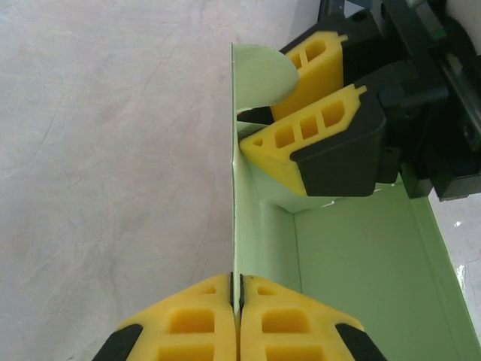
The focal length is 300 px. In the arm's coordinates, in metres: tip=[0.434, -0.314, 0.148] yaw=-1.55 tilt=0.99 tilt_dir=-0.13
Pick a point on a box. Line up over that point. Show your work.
Box: at (409, 300)
Where the gripper would land: (197, 323)
Error right in the picture ≈ 0.109 m
Error up in the picture ≈ 0.007 m
Picture right, in the arm's axes = (cos(yaw), sin(yaw)) = (cos(-1.55), sin(-1.55)) = (0.021, -1.000)
Picture up, in the arm's axes = (-sin(yaw), cos(yaw)) = (1.000, 0.021)
Move = error right · picture right + error up · picture up = 0.109 · (0.021, -1.000) + 0.007 · (1.000, 0.021) = (0.009, -0.109) m
Goal = tip + move = (0.434, -0.314) + (0.009, -0.109) = (0.443, -0.423) m
Length of the move = √(0.009² + (-0.109)²) = 0.109 m
Lined up before moving (within 0.02 m)? 0.109 ≥ 0.02, so no
